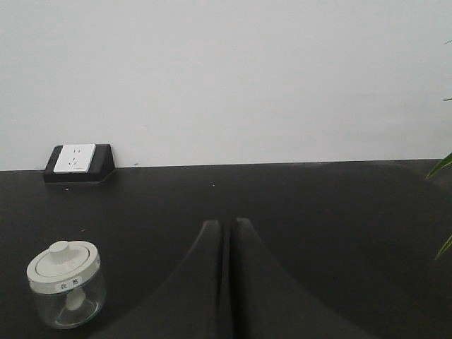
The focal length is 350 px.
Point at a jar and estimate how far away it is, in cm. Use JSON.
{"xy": [65, 275], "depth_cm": 39.7}
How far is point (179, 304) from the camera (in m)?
0.071
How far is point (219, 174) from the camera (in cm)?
84.4
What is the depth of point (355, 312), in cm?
42.1
